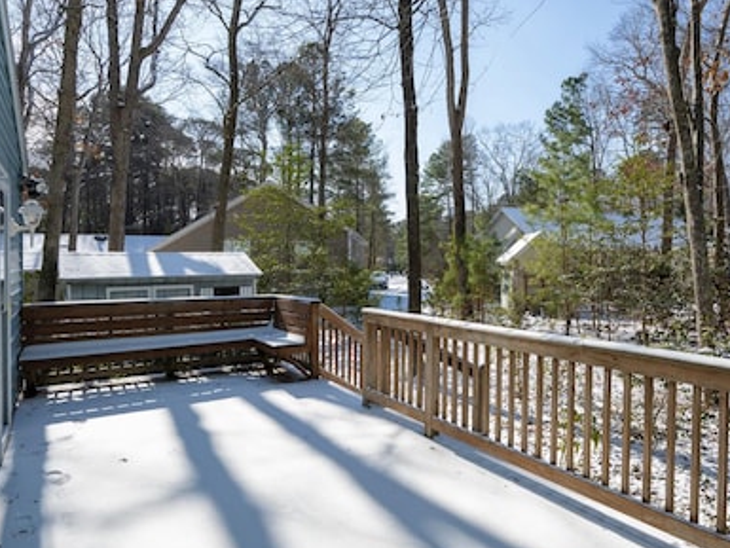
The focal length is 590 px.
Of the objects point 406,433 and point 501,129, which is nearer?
point 406,433

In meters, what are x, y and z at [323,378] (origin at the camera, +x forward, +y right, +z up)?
(6.23, -0.41, -1.09)

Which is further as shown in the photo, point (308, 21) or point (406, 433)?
point (308, 21)

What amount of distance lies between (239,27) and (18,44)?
19.8 ft

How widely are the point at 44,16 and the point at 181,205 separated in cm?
1667

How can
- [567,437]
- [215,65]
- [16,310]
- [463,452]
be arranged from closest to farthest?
[567,437] < [463,452] < [16,310] < [215,65]

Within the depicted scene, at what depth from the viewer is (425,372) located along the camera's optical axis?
4161 mm

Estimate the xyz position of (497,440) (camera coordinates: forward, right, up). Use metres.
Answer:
(3.49, 0.81, -1.01)

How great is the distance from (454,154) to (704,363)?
25.8 ft

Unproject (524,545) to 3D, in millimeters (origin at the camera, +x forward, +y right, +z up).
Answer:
(2558, 712, -1206)

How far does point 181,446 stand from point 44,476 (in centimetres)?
79

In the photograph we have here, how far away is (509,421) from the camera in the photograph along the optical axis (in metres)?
3.42

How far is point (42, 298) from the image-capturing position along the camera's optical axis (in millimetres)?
9005

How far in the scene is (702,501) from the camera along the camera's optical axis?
11.1ft

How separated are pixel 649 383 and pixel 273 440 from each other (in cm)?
264

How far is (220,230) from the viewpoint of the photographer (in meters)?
14.3

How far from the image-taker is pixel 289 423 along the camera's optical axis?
15.2 feet

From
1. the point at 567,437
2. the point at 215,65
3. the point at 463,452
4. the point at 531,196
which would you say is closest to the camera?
the point at 567,437

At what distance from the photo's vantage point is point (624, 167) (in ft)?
31.1

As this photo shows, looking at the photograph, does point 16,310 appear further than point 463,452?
Yes

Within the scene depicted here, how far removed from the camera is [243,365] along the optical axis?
7.30m

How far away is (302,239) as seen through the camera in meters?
12.6

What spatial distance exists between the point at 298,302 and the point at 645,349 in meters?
4.68
